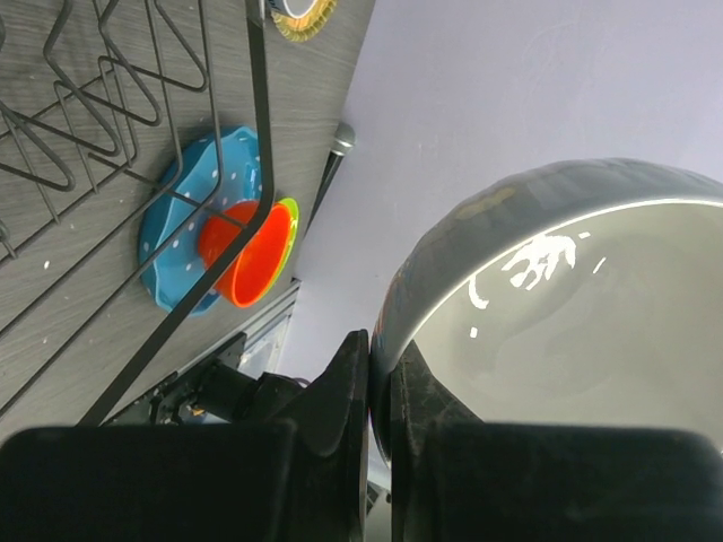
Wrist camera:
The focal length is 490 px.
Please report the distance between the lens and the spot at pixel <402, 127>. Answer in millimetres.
around 782 millimeters

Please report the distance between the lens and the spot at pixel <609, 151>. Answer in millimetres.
around 708 millimeters

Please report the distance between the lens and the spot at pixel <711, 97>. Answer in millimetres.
around 651 millimeters

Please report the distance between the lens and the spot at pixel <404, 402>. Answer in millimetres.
around 85 millimeters

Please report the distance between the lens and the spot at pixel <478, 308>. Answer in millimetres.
around 161 millimeters

